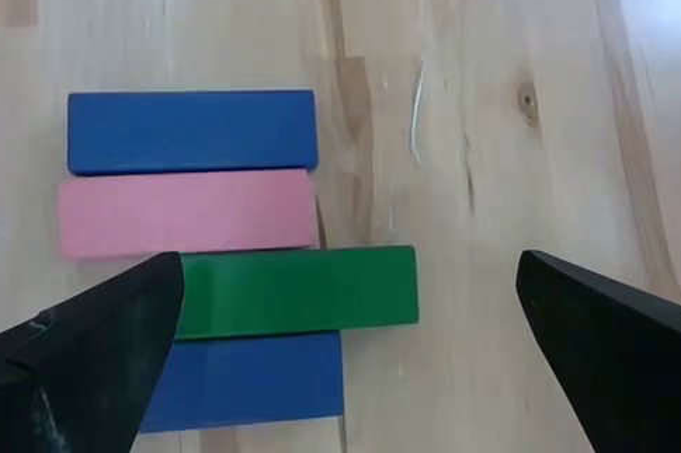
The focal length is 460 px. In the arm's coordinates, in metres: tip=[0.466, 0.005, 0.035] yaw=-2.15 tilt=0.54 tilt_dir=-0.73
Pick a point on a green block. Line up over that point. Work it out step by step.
Green block: pixel (302, 291)
Where the gripper would land: (343, 275)
Offset right in the image ≈ -0.013 m
Offset up in the image ≈ -0.005 m
Image right, in the arm's axes = (cos(yaw), sin(yaw)) = (cos(-2.15), sin(-2.15)) = (-0.547, -0.837)
Image up, in the arm's axes = (-sin(yaw), cos(yaw)) = (0.837, -0.547)
Move = offset right · image right + offset up · image up = -0.013 · (-0.547, -0.837) + (-0.005) · (0.837, -0.547) = (0.003, 0.014) m
New position = tip + move = (0.466, 0.005) + (0.003, 0.014) = (0.469, 0.019) m
Distance to move = √(0.003² + 0.014²) = 0.014 m
Lined up already (within 0.02 m)? 0.014 < 0.02, so yes
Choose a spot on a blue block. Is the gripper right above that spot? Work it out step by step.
Blue block: pixel (141, 132)
Where the gripper would land: (343, 275)
Offset right in the image ≈ -0.061 m
Offset up in the image ≈ 0.042 m
Image right, in the arm's axes = (cos(yaw), sin(yaw)) = (cos(-2.15), sin(-2.15)) = (-0.547, -0.837)
Image up, in the arm's axes = (-sin(yaw), cos(yaw)) = (0.837, -0.547)
Move = offset right · image right + offset up · image up = -0.061 · (-0.547, -0.837) + 0.042 · (0.837, -0.547) = (0.069, 0.028) m
New position = tip + move = (0.466, 0.005) + (0.069, 0.028) = (0.535, 0.033) m
Distance to move = √(0.069² + 0.028²) = 0.074 m
Lined up (within 0.02 m)? 0.074 ≥ 0.02, so no
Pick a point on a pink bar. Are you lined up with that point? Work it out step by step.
Pink bar: pixel (200, 212)
Where the gripper would land: (343, 275)
Offset right in the image ≈ -0.043 m
Offset up in the image ≈ 0.018 m
Image right, in the arm's axes = (cos(yaw), sin(yaw)) = (cos(-2.15), sin(-2.15)) = (-0.547, -0.837)
Image up, in the arm's axes = (-sin(yaw), cos(yaw)) = (0.837, -0.547)
Move = offset right · image right + offset up · image up = -0.043 · (-0.547, -0.837) + 0.018 · (0.837, -0.547) = (0.039, 0.026) m
New position = tip + move = (0.466, 0.005) + (0.039, 0.026) = (0.505, 0.031) m
Distance to move = √(0.039² + 0.026²) = 0.047 m
Lined up (within 0.02 m)? 0.047 ≥ 0.02, so no
